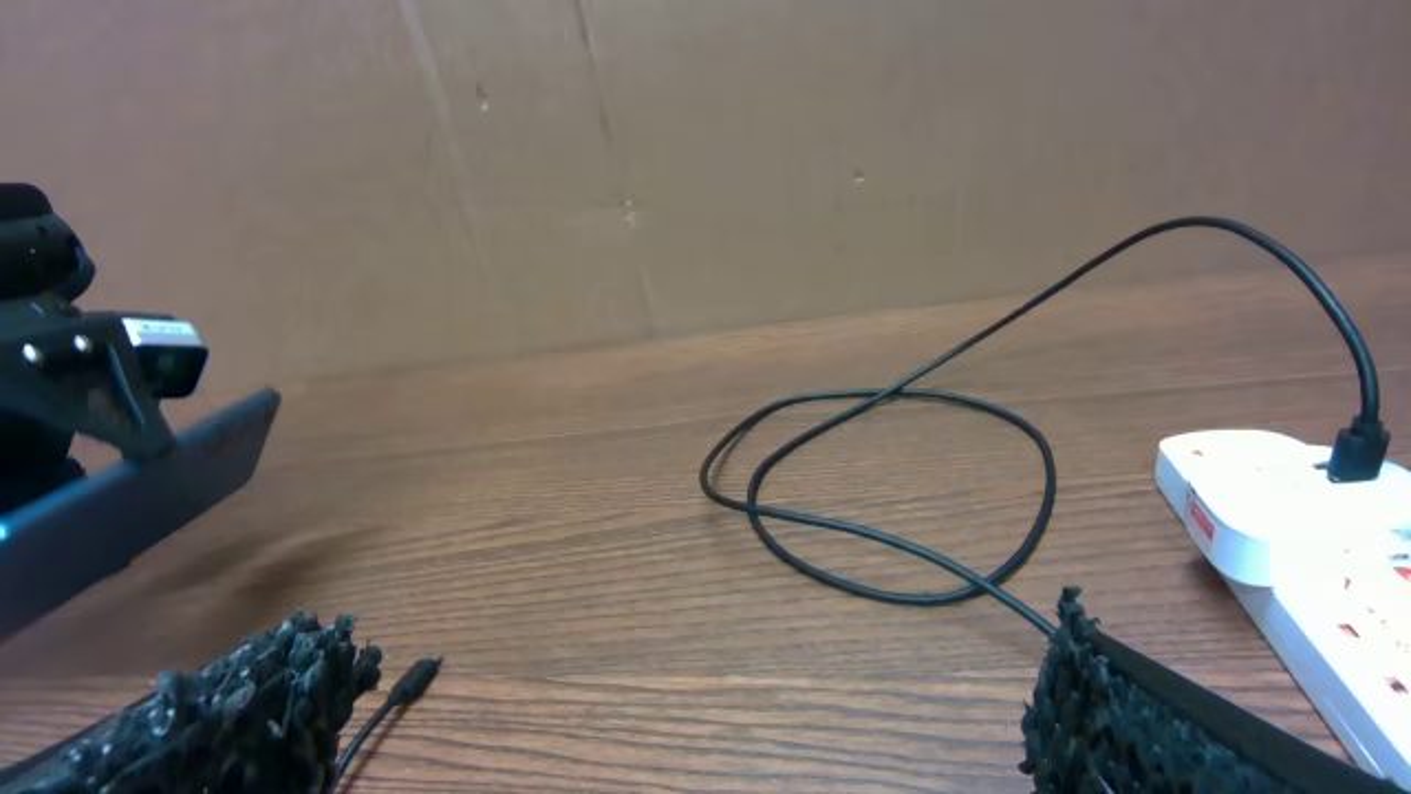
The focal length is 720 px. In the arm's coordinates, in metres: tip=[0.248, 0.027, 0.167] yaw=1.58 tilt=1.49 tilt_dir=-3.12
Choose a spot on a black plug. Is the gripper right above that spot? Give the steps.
Black plug: pixel (1359, 448)
Going straight down, the gripper lands: below the picture
Gap right in the picture ≈ 0.229 m
Gap up in the picture ≈ 0.159 m
Picture right, in the arm's axes = (cos(yaw), sin(yaw)) = (cos(1.58), sin(1.58)) = (-0.009, 1.000)
Picture up, in the arm's axes = (-sin(yaw), cos(yaw)) = (-1.000, -0.009)
Move = gap right · picture right + gap up · picture up = 0.229 · (-0.009, 1.000) + 0.159 · (-1.000, -0.009) = (-0.161, 0.228) m
Goal = tip + move = (0.248, 0.027) + (-0.161, 0.228) = (0.087, 0.255) m
Length of the move = √((-0.161)² + 0.228²) = 0.279 m
Lined up (within 0.02 m)? 0.279 ≥ 0.02, so no
